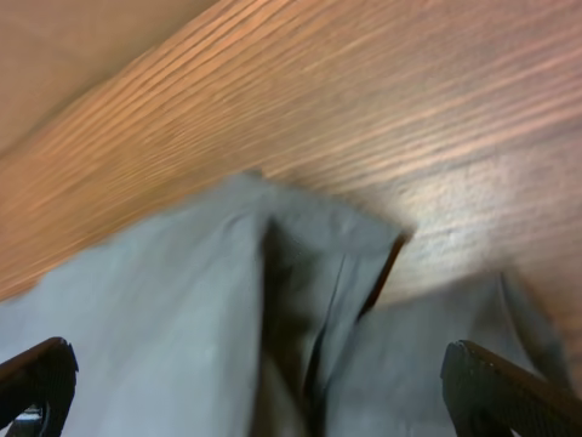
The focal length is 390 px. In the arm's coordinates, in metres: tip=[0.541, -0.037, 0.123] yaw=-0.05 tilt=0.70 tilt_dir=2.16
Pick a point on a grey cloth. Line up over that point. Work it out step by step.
Grey cloth: pixel (239, 376)
Where the gripper would land: (359, 313)
Gap right in the image ~ -0.034 m
Gap up in the image ~ -0.021 m
Image right, in the arm's axes = (cos(yaw), sin(yaw)) = (cos(-0.05), sin(-0.05)) = (0.999, -0.050)
Image up, in the arm's axes = (-sin(yaw), cos(yaw)) = (0.050, 0.999)
Move = gap right * image right + gap up * image up = -0.034 * (0.999, -0.050) + (-0.021) * (0.050, 0.999) = (-0.035, -0.019) m
Goal = tip + move = (0.541, -0.037) + (-0.035, -0.019) = (0.506, -0.056) m
Distance to move = sqrt((-0.035)**2 + (-0.019)**2) = 0.040 m
Lined up already (within 0.02 m)? 0.040 >= 0.02, so no
